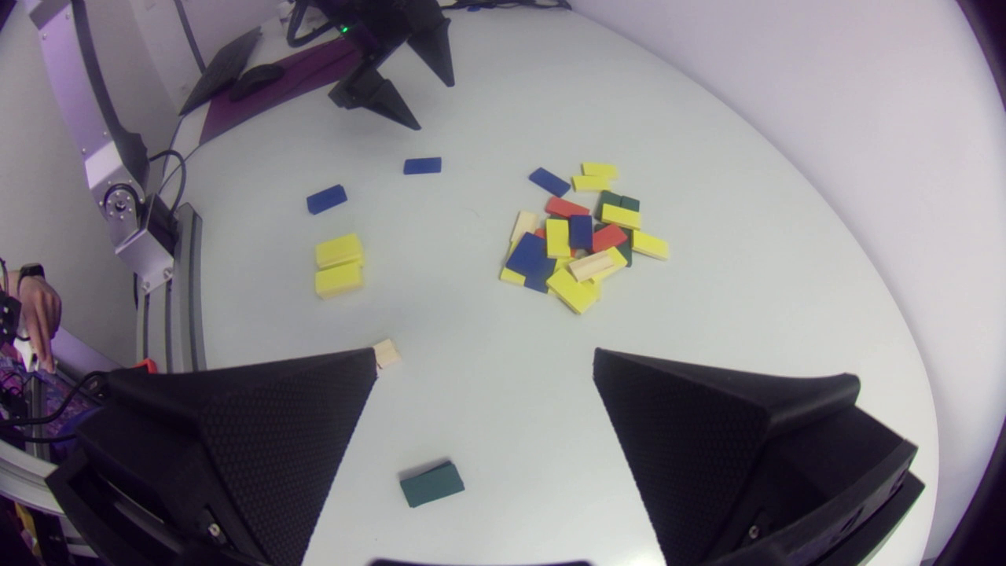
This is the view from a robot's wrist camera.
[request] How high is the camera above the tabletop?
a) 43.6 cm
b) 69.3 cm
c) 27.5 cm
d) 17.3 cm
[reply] c
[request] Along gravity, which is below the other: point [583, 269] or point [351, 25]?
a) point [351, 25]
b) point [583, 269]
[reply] b
